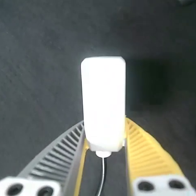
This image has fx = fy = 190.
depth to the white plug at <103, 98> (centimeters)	9.5
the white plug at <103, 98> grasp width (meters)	0.022
